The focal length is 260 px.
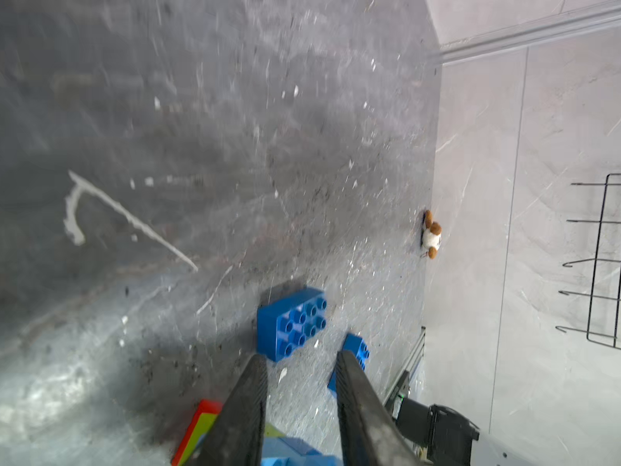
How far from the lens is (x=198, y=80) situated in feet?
0.435

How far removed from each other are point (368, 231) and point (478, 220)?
0.506 m

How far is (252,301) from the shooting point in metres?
0.184

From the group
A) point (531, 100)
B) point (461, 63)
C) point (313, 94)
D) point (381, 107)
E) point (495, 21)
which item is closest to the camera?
point (313, 94)

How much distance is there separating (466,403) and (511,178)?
580 millimetres

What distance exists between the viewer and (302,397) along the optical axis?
0.822ft

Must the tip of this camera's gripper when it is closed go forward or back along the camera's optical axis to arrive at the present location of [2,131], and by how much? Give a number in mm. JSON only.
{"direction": "back", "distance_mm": 17}

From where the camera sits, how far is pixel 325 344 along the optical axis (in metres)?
0.279

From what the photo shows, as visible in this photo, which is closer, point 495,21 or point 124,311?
point 124,311

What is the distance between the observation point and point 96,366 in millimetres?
110

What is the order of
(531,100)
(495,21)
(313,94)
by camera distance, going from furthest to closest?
(531,100)
(495,21)
(313,94)

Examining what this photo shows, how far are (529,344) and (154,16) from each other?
2.916ft

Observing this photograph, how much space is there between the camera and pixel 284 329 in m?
0.180

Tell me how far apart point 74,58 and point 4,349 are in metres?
0.100

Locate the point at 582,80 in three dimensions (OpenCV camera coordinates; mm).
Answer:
(587, -310, 572)

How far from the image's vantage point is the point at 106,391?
114 mm

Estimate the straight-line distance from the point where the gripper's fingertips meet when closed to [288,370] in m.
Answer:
0.146

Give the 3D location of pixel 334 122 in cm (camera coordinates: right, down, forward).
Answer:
(2.3, -10.1, 25.1)

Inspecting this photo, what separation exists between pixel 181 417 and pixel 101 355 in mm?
61

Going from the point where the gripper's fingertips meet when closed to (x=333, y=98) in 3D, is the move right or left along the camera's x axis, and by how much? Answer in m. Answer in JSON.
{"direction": "right", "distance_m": 0.025}

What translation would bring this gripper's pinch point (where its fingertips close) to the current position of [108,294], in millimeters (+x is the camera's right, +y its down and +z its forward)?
(-84, -22, 13)

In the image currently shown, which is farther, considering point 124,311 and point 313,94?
point 313,94

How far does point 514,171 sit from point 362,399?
77.4 centimetres

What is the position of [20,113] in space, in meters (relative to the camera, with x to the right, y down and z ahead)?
(-0.098, -0.037, 0.083)

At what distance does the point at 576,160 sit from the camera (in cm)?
59.0

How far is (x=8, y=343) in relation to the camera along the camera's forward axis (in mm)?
87

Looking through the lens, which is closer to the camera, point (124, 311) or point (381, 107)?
point (124, 311)
